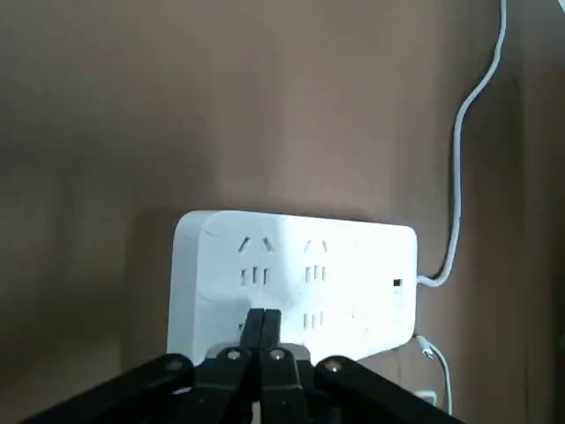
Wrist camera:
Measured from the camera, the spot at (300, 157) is 0.221 m away.
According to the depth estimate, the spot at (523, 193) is 0.555 m from the camera.
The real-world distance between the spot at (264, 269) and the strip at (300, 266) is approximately 0.024 m.
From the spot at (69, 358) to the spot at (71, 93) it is 0.106 m.
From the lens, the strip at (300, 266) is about 0.177 m away.
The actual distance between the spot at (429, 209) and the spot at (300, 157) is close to 0.178 m.
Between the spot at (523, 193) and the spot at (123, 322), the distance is 0.620 m.
